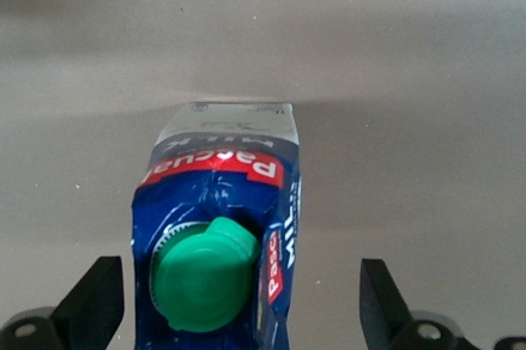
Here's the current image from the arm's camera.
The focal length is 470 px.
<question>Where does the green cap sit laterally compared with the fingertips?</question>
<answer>10 mm to the left</answer>
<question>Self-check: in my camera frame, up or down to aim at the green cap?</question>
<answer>up</answer>
